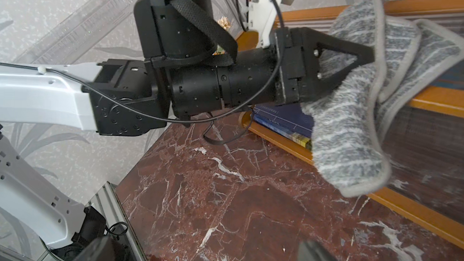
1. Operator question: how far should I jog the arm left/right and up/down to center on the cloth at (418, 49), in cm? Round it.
right: 20 cm and up: 3 cm
